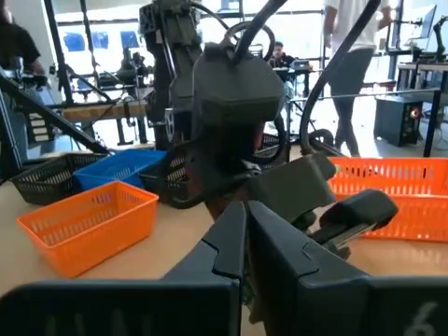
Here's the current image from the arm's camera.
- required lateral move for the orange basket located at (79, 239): left
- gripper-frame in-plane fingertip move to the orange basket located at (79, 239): left by 0.178 m and down by 0.144 m
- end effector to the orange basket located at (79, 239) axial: 0.207 m
